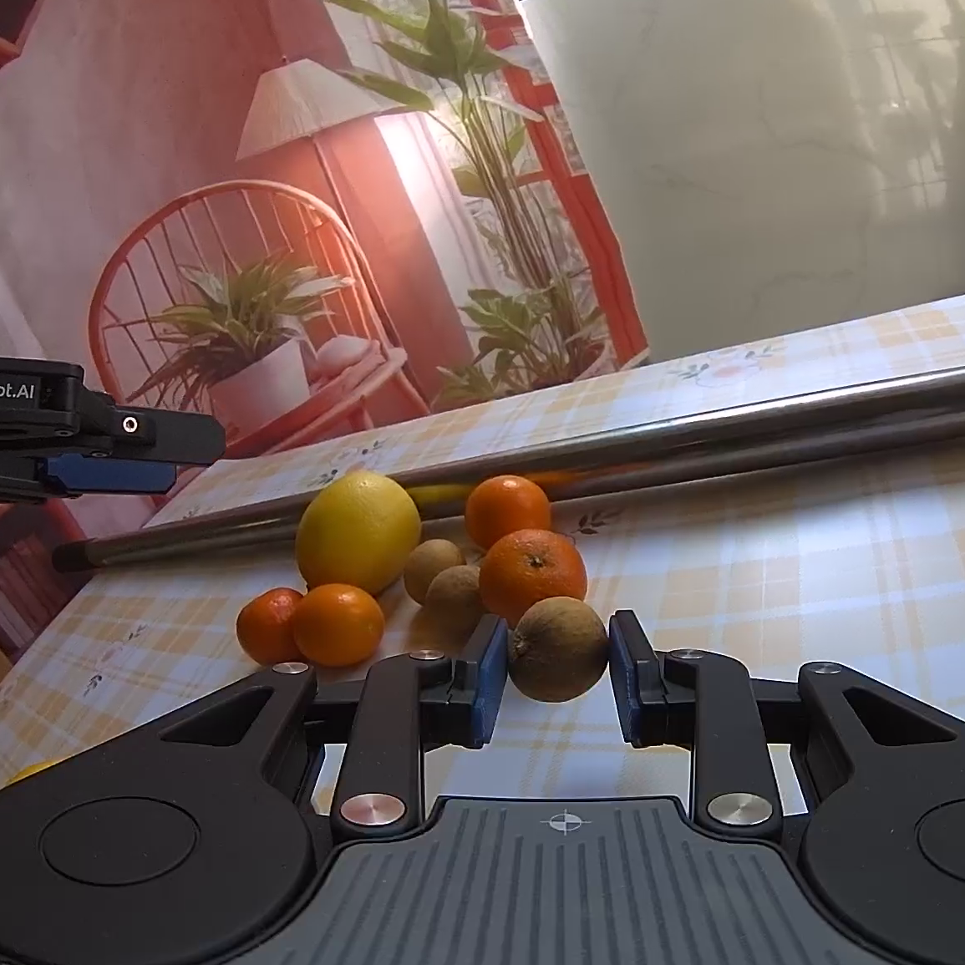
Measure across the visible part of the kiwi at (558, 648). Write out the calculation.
Physical size ≈ 2.3 cm
Edge pixels: (557, 702), (560, 597)
Size in the image = √((560 − 557)² + (702 − 597)²) = 105 px
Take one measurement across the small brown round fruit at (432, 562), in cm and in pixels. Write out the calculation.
Physical size ≈ 2.8 cm
Edge pixels: (406, 589), (453, 542)
Size in the image = √((453 − 406)² + (589 − 542)²) = 66 px
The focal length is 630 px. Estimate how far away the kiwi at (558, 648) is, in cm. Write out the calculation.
Depth = focal length × physical size ÷ size in the image = 630 × 2.3 ÷ 105 = 13.8 cm
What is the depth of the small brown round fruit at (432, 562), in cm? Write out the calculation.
Depth = focal length × physical size ÷ size in the image = 630 × 2.8 ÷ 66 = 26.7 cm
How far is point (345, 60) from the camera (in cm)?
73.5
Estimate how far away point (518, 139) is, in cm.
96.4
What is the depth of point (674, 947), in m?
0.041
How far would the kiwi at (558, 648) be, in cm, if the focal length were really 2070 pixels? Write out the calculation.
Depth = focal length × physical size ÷ size in the image = 2070 × 2.3 ÷ 105 = 45.3 cm
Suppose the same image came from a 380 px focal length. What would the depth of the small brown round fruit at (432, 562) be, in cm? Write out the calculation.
Depth = focal length × physical size ÷ size in the image = 380 × 2.8 ÷ 66 = 16.1 cm
